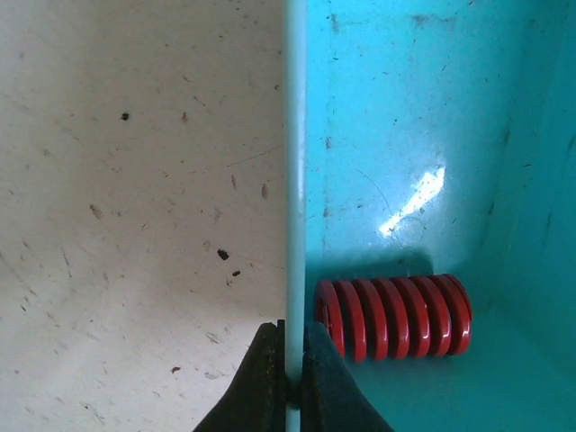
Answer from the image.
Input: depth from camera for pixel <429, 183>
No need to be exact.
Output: about 14 cm
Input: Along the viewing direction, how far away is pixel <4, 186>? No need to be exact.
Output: about 12 cm
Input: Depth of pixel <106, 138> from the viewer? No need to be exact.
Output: about 12 cm
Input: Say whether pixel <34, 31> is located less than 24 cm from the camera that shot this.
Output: yes
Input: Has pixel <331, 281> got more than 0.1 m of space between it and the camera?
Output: yes
